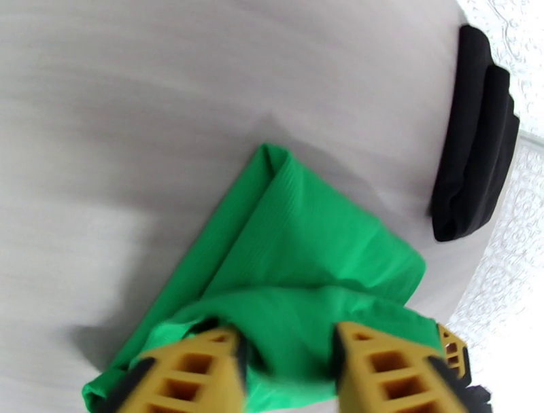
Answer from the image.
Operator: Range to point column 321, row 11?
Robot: 116 mm
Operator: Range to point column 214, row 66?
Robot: 101 mm
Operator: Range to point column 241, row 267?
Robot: 124 mm
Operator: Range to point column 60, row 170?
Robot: 80 mm
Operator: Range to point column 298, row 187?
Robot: 125 mm
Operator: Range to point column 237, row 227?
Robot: 124 mm
